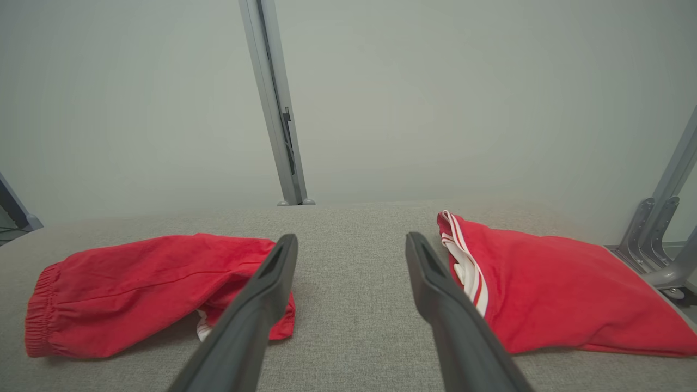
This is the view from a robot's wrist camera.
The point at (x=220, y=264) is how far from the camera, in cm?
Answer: I'd estimate 24.1 cm.
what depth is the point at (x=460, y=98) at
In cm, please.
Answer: The point at (x=460, y=98) sits about 63.7 cm away.
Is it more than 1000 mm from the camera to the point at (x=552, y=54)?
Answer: No
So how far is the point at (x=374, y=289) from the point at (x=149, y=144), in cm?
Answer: Best guess: 80.6 cm.
